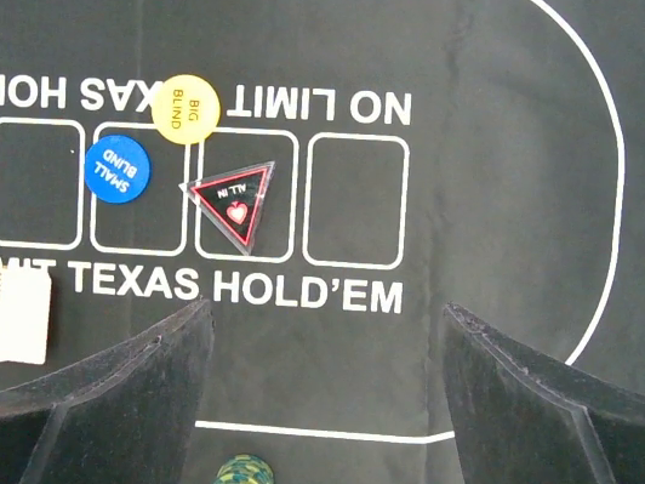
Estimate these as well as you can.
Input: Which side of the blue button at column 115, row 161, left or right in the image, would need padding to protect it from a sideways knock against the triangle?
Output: right
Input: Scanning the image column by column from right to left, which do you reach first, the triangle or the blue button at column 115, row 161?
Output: the triangle
